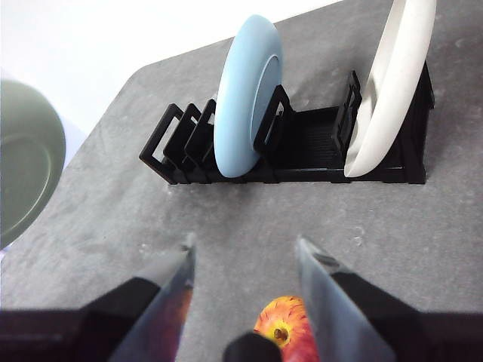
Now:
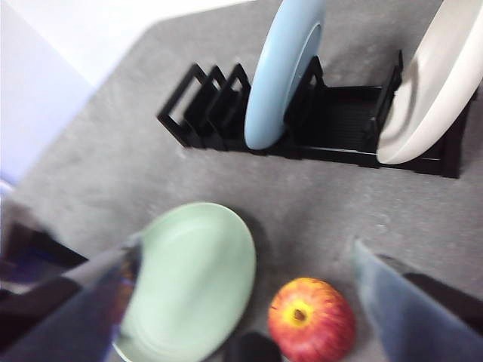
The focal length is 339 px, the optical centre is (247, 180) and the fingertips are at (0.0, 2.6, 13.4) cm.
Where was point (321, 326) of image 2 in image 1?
[300, 343]
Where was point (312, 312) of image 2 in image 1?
[291, 330]
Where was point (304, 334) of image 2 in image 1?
[286, 353]
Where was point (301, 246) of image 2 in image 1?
[285, 268]
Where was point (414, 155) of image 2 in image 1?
[370, 166]
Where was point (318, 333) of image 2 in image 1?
[297, 350]
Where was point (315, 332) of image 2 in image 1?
[295, 349]
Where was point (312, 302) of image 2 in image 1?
[290, 320]
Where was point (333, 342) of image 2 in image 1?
[313, 357]
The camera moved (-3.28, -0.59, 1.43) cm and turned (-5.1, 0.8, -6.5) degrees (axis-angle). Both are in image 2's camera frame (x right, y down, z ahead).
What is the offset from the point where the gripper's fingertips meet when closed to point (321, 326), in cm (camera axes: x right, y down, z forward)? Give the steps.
Match in image 1: (300, 343)
Lens distortion: small
Corrected for the turn = (300, 343) rotated by (5.1, -0.8, 6.5) degrees = (277, 312)
Disparity in x = 277 − 321 = -44 px
Pixels from centre = 277 − 247 = 30 px
Depth = (focal length × move right − pixels from centre × move ahead) / disparity = (339 × (-3.28) − 30 × 1.43) / (-44) = (-1111.92 − 42.9) / (-44) = -1154.82 / (-44) = 26.2 cm
Right of the camera = (x − centre x) × depth / focal length = (321 − 247) × 26.2 / 339 = 5.7 cm
Down from the camera = (y − centre y) × depth / focal length = (326 − 180) × 26.2 / 339 = 11.3 cm
From the fingertips = (right, down, depth) − fingertips = (5.7, 11.3, 26.2) − (0.0, 2.6, 13.4) = (5.7, 8.7, 12.8) cm
Would the fingertips close on that exact spot? no
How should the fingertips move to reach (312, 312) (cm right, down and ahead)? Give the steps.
Match in image 1: (291, 330)
Lens distortion: small
Corrected for the turn = (291, 330) rotated by (5.1, -0.8, 6.5) degrees = (270, 299)
Disparity in x = 270 − 312 = -42 px
Pixels from centre = 270 − 247 = 23 px
Depth = (focal length × move right − pixels from centre × move ahead) / disparity = (339 × (-3.28) − 23 × 1.43) / (-42) = (-1111.92 − 32.89) / (-42) = -1144.81 / (-42) = 27.3 cm
Right of the camera = (x − centre x) × depth / focal length = (312 − 247) × 27.3 / 339 = 5.2 cm
Down from the camera = (y − centre y) × depth / focal length = (312 − 180) × 27.3 / 339 = 10.6 cm
From the fingertips = (right, down, depth) − fingertips = (5.2, 10.6, 27.3) − (0.0, 2.6, 13.4) = (5.2, 8.0, 13.9) cm
Would the fingertips close on that exact spot? no
